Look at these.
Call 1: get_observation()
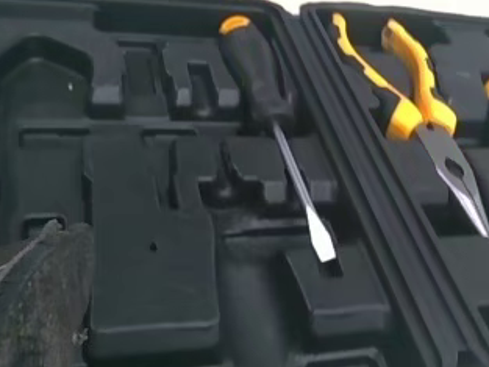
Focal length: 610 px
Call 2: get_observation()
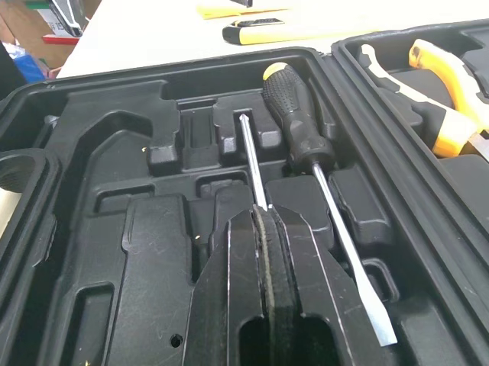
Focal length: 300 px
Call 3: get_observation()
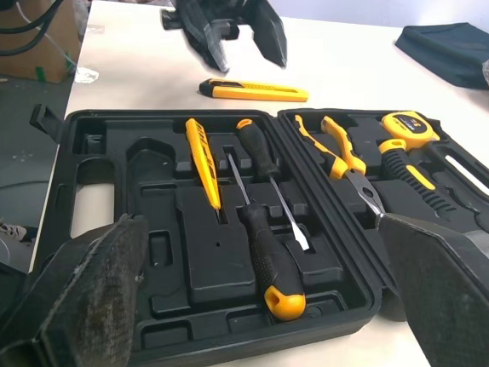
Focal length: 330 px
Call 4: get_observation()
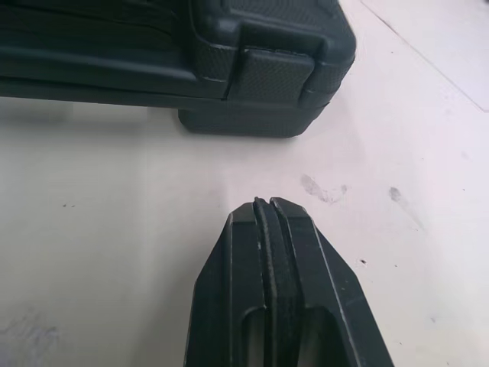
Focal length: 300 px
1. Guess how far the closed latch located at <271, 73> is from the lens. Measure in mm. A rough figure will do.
106 mm.
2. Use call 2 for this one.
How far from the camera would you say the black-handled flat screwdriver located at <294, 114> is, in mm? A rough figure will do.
150 mm.
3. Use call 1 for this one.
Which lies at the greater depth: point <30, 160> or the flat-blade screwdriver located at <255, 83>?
The flat-blade screwdriver located at <255, 83>.
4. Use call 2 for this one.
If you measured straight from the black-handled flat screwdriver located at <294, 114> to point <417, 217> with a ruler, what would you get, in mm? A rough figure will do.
75 mm.
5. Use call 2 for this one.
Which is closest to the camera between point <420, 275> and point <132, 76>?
Point <420, 275>.
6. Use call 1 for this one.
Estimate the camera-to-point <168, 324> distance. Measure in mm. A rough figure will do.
186 mm.
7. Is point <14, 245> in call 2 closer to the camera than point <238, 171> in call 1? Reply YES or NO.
YES.
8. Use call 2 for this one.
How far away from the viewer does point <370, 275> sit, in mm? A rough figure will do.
108 mm.
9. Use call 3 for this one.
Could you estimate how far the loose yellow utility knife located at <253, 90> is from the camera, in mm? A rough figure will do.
427 mm.
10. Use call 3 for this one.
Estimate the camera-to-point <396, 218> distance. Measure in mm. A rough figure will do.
90 mm.
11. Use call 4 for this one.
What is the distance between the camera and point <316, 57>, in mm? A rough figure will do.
107 mm.
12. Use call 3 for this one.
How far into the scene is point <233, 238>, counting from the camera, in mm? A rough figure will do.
221 mm.
